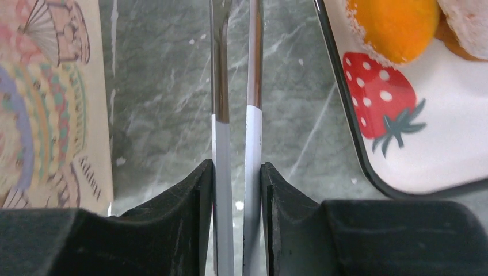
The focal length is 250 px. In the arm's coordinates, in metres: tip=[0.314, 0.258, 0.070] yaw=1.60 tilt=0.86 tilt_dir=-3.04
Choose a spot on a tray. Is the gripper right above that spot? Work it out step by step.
Tray: at (427, 163)
Going straight down, the gripper lands at: (248, 157)
Gap right in the picture ≈ 0.145 m
Gap up in the picture ≈ -0.003 m
Picture right, in the arm's axes = (cos(yaw), sin(yaw)) = (cos(1.60), sin(1.60)) = (-0.029, 1.000)
Picture up, in the arm's axes = (-sin(yaw), cos(yaw)) = (-1.000, -0.029)
Move = gap right * picture right + gap up * picture up = 0.145 * (-0.029, 1.000) + (-0.003) * (-1.000, -0.029) = (-0.001, 0.145) m
Goal = tip + move = (0.314, 0.258) + (-0.001, 0.145) = (0.313, 0.403) m
Distance to move = sqrt((-0.001)^2 + 0.145^2) = 0.145 m
Lined up (within 0.02 m)? 0.145 >= 0.02, so no
